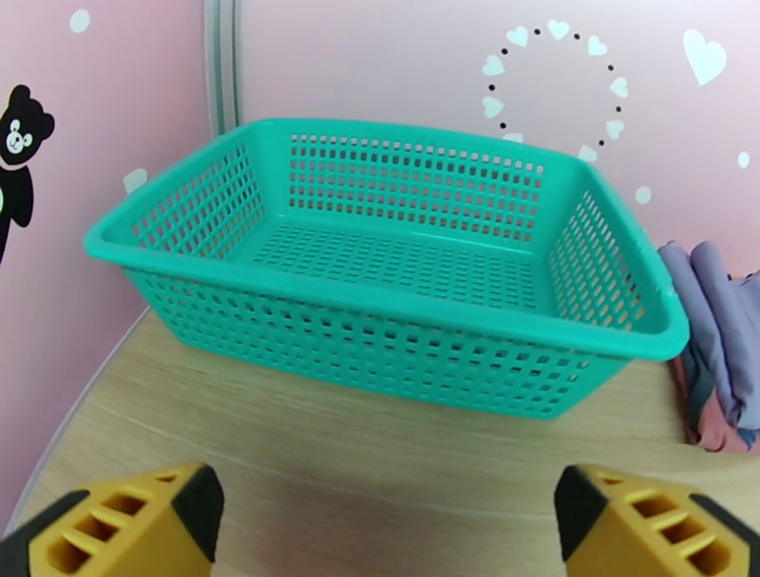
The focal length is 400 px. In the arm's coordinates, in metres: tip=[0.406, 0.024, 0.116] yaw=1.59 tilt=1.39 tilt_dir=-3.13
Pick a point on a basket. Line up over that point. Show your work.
Basket: at (431, 265)
Going straight down, the gripper lands at: (379, 575)
Offset right in the image ≈ 0.044 m
Offset up in the image ≈ 0.253 m
Image right, in the arm's axes = (cos(yaw), sin(yaw)) = (cos(1.59), sin(1.59)) = (-0.019, 1.000)
Image up, in the arm's axes = (-sin(yaw), cos(yaw)) = (-1.000, -0.019)
Move = offset right × image right + offset up × image up = 0.044 × (-0.019, 1.000) + 0.253 × (-1.000, -0.019) = (-0.254, 0.039) m
Target = tip + move = (0.406, 0.024) + (-0.254, 0.039) = (0.152, 0.063) m
Length of the move = √((-0.254)² + 0.039²) = 0.257 m
Lined up before the move (within 0.02 m)? 0.257 ≥ 0.02, so no
